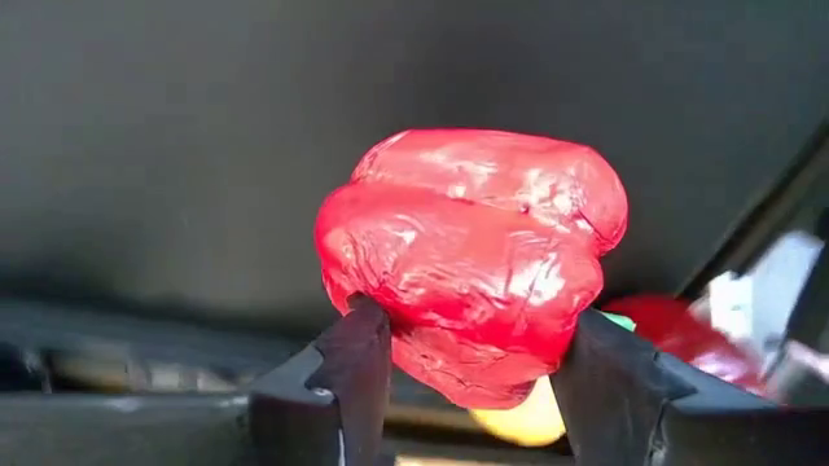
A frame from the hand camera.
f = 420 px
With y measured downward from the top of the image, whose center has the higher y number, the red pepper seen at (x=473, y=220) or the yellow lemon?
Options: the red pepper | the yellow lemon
the yellow lemon
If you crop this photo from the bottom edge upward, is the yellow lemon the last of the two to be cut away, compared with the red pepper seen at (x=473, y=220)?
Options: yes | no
no
